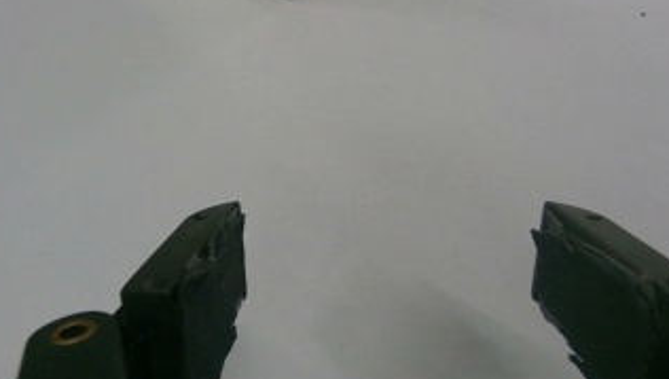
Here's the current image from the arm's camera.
Question: Work out how far the surface at (250, 11) is from the camera's viewpoint. Give it in inches. A rough figure will do.
Answer: about 9 inches

Question: What is the depth value of the surface at (466, 240) (inches)? A rough figure will do.
Answer: about 6 inches

Question: The surface at (267, 134) closer than 3.2 inches to the lens?
Answer: no

Question: Is the separation between the surface at (269, 185) and the camera under 3 inches?
Answer: no

